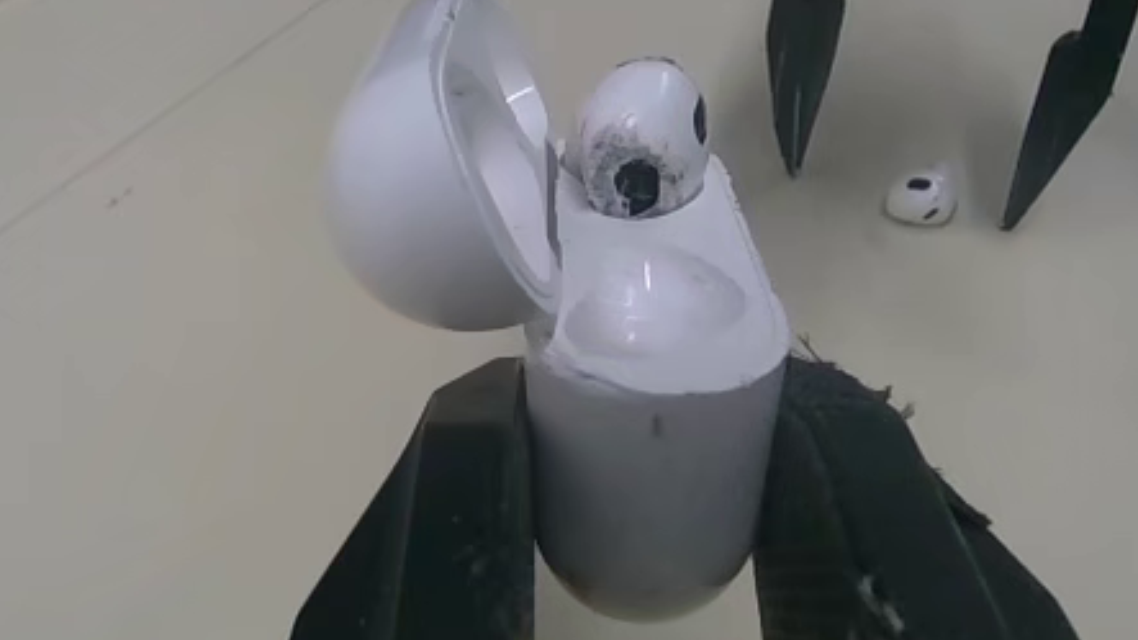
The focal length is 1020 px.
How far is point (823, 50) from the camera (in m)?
0.274
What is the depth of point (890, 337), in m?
0.237
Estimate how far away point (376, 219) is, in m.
0.075
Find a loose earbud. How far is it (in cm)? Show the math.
Pixel: (918, 196)
Edge pixels: (884, 199), (954, 199)
Span in the image = 954 - 884 = 70 px
Real span ~ 1.8 cm
Depth = focal length * real span / span in the image = 1020 * 1.8 / 70 = 26.2 cm
